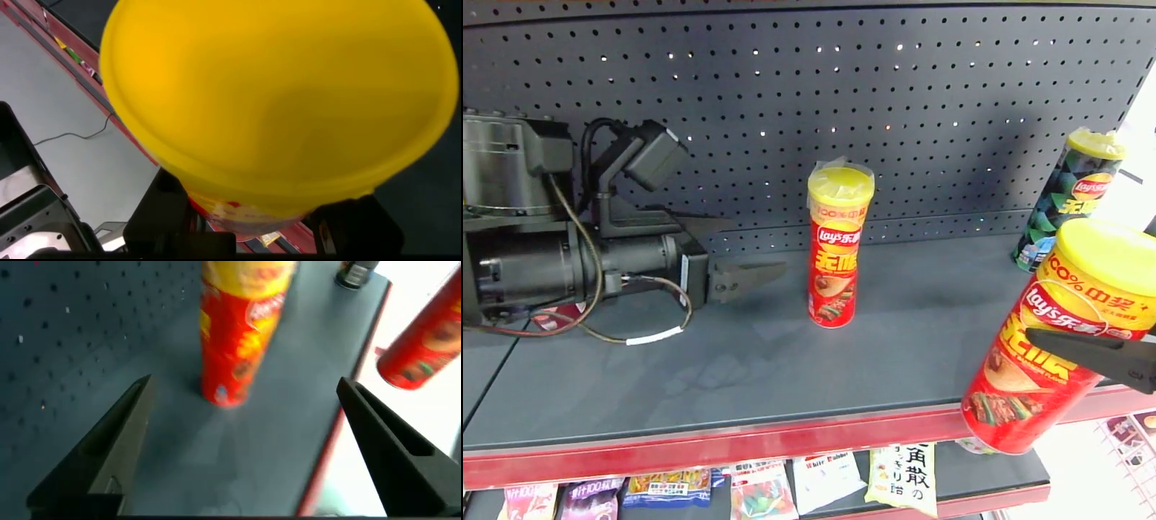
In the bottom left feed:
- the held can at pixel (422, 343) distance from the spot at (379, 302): 253 mm
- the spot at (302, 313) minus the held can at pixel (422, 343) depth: 168 mm
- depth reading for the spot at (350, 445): 306 mm
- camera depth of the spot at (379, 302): 462 mm
